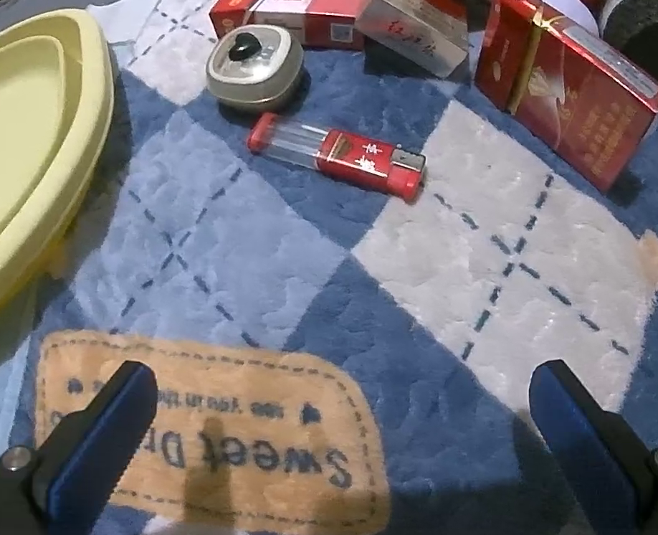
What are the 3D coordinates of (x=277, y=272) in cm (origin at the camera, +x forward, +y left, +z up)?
(17.7, 2.1, -0.2)

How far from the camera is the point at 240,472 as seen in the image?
0.469 feet

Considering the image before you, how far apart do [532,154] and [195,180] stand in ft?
0.532

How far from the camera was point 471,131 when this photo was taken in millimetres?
200

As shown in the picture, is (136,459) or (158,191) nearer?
(136,459)

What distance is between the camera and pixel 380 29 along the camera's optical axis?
19.8 centimetres

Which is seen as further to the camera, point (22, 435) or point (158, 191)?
point (158, 191)

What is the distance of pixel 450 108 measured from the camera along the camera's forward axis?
208 mm

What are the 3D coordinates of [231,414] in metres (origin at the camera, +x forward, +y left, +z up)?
(0.152, 0.036, -0.054)

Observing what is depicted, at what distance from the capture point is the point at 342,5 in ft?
0.709

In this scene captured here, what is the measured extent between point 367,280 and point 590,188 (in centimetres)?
11.6

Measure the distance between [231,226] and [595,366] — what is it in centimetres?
16.1

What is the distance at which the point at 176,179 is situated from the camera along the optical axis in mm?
201

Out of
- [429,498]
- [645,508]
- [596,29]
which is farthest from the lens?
[596,29]

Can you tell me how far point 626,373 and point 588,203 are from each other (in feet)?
0.262

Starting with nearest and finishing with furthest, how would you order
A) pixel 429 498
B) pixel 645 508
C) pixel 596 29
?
pixel 645 508 → pixel 429 498 → pixel 596 29

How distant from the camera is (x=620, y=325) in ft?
0.500

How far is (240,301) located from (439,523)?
0.111 metres

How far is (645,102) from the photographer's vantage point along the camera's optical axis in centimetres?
13.2

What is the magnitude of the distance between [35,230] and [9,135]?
143mm

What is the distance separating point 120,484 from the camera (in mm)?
140

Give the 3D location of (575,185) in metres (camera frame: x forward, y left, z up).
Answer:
(0.182, -0.116, 0.037)
